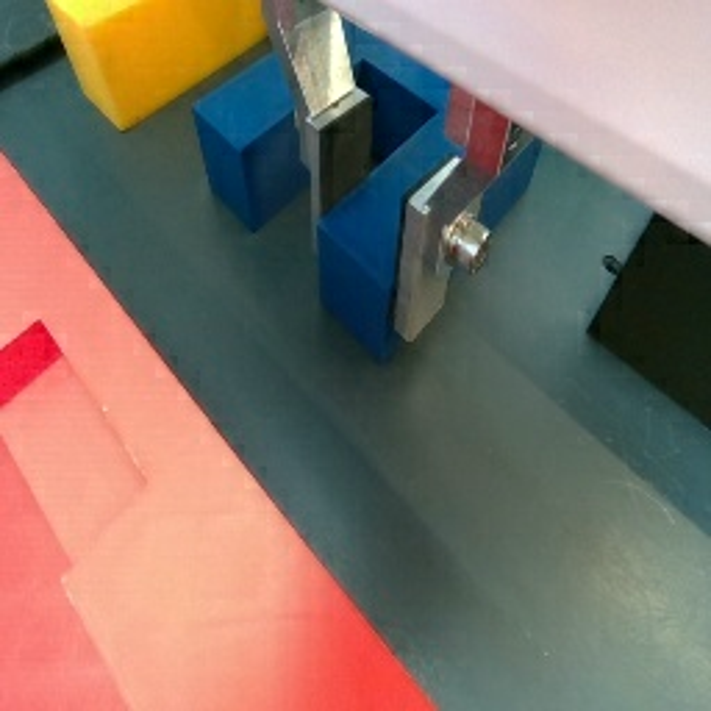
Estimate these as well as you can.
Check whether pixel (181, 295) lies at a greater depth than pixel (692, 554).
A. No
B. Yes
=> B
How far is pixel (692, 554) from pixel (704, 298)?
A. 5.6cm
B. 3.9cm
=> A
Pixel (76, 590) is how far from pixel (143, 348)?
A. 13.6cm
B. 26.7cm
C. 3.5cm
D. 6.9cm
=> C
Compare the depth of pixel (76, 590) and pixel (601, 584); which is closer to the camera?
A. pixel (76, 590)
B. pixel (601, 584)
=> A
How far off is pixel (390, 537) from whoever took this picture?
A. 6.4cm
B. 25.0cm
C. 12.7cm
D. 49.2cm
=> C
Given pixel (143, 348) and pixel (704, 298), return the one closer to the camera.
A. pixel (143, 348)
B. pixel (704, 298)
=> A
